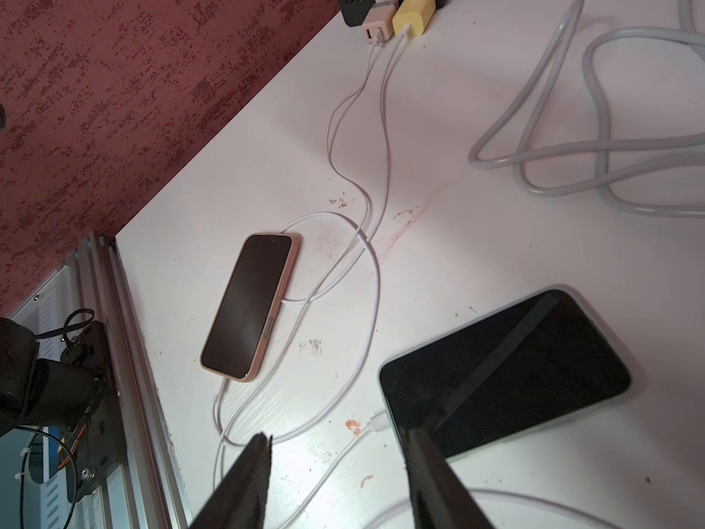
camera range to the dark-faced phone at pixel (530,364): 21.0 centimeters
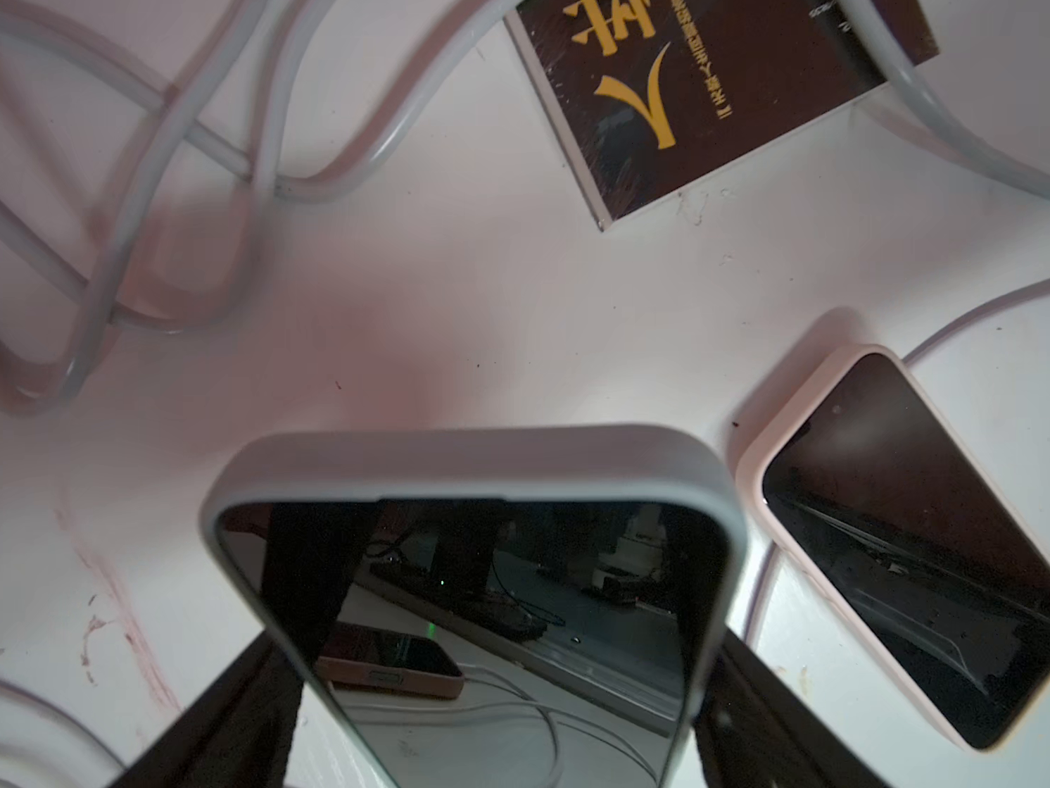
camera range to the phone at pixel (861,484): 17.2 centimeters
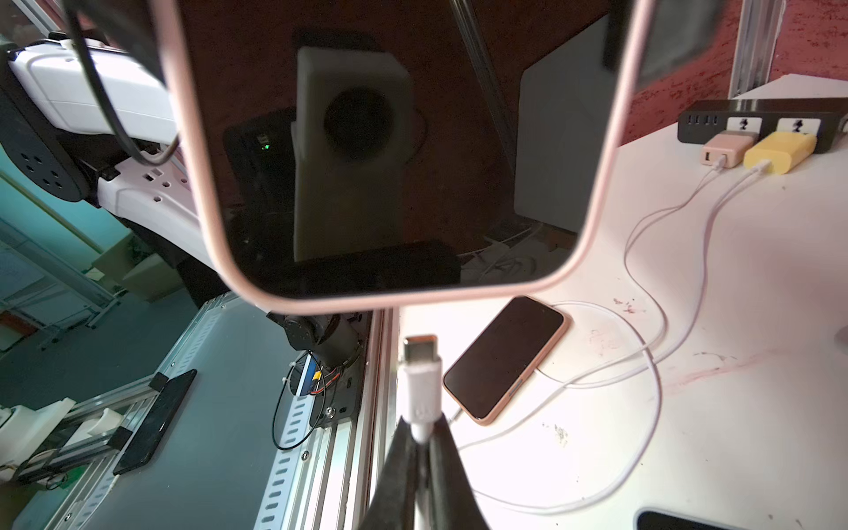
camera range to the phone at pixel (505,354): 33.5 centimeters
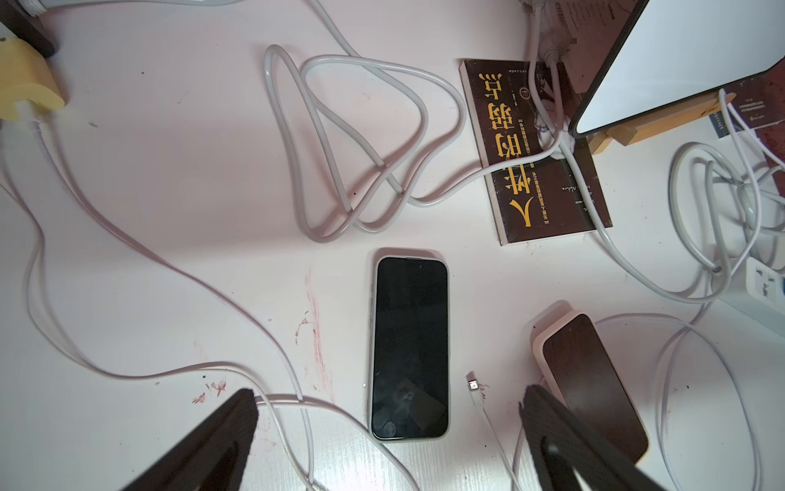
camera range to the book at pixel (538,207): 30.4 centimeters
